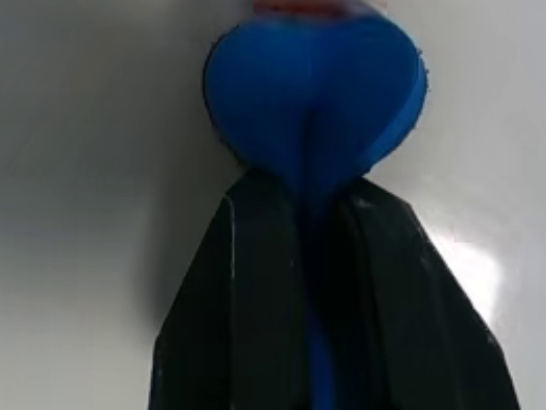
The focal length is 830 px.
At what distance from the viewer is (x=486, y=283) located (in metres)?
0.15

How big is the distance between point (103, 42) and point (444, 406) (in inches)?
2.95

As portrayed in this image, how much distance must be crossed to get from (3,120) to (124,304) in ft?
0.12

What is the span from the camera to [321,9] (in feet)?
0.43

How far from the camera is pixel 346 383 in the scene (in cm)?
10.0

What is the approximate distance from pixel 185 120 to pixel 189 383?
0.190ft

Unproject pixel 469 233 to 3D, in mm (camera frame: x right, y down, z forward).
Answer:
(35, 5, 151)

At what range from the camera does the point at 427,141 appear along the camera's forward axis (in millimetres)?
142

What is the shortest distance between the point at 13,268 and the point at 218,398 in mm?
64

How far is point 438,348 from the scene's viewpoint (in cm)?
8.9

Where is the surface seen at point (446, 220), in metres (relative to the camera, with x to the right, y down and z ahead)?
(0.031, 0.003, 0.149)

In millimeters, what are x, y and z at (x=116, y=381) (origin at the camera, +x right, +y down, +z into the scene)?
(-27, 31, 145)

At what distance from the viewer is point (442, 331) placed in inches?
3.59

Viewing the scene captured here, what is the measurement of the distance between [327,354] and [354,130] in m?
0.03

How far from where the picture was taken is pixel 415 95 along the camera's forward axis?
4.57 inches

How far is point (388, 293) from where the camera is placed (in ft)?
0.31

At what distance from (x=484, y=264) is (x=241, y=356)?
0.263ft

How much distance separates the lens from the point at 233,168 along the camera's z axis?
138 millimetres
